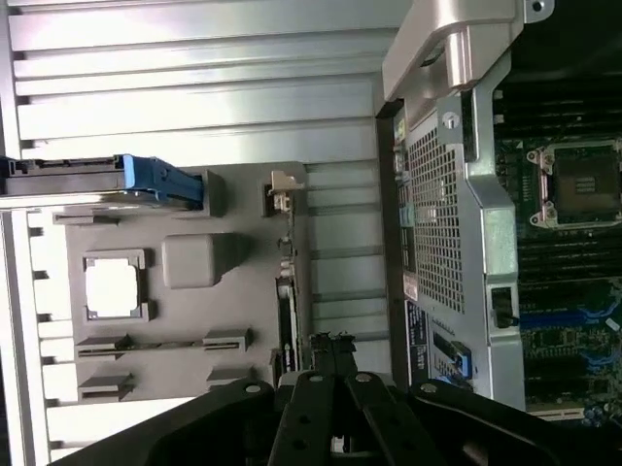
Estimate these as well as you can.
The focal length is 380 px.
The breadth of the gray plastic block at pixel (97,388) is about 2 cm.
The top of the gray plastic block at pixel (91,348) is 4 cm above the tabletop.
